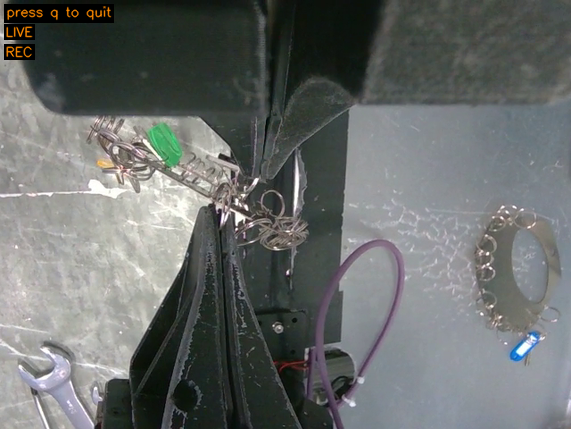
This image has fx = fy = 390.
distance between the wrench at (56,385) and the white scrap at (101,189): 0.21 m
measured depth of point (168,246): 0.38 m
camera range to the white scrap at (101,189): 0.35 m
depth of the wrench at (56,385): 0.37 m
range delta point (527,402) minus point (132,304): 0.21 m
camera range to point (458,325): 0.52 m
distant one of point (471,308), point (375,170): Point (471,308)
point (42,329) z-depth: 0.36 m
